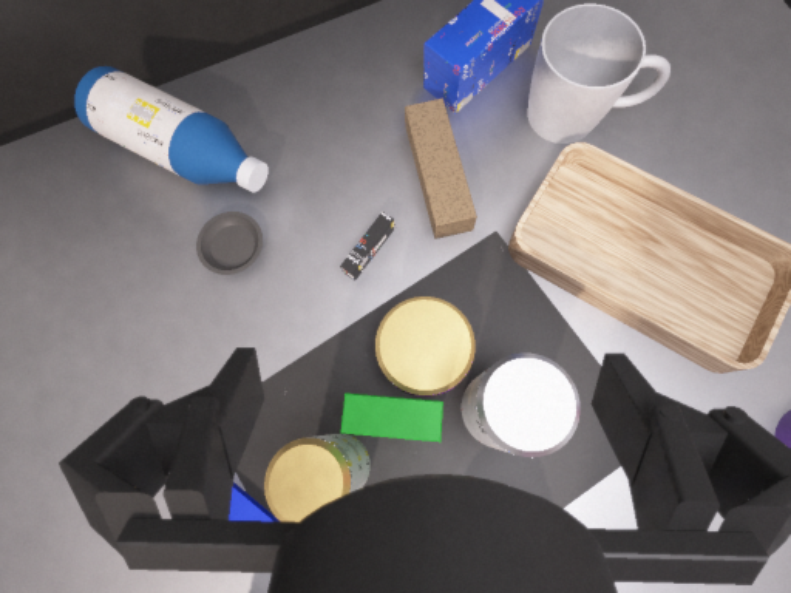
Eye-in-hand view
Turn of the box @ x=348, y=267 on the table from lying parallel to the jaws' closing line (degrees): 55 degrees
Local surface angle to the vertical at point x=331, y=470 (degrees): 89 degrees
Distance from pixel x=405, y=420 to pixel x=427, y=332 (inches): 5.1 inches
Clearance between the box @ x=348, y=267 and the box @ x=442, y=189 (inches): 1.3 inches
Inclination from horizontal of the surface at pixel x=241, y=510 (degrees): 0 degrees
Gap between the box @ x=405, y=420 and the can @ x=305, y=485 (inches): 0.4 inches
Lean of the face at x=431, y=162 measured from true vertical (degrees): 90 degrees
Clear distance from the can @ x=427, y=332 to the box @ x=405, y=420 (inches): 0.3 inches
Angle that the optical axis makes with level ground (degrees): 75 degrees
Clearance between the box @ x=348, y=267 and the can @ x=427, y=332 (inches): 2.0 inches
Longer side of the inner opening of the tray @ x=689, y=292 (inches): 8.6 inches
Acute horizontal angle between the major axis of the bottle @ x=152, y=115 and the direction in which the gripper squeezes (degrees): 28 degrees
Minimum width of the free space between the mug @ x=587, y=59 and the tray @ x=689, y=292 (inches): 0.6 inches
